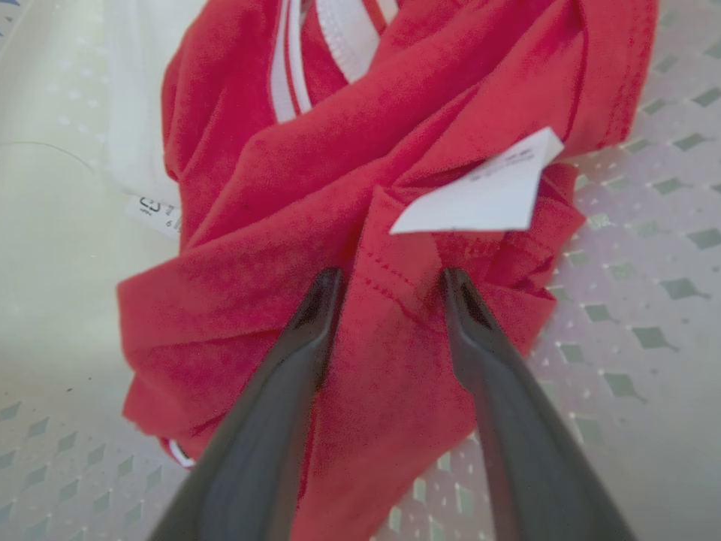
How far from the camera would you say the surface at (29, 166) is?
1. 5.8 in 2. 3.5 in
1.
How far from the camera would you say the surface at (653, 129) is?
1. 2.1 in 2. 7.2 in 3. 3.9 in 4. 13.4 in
3.
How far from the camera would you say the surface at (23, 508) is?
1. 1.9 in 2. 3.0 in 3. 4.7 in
3.
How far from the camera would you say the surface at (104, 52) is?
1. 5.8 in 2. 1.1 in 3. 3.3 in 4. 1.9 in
1.
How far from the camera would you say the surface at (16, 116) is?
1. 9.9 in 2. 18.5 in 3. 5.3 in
3.
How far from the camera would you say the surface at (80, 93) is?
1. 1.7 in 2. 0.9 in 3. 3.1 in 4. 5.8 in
4.
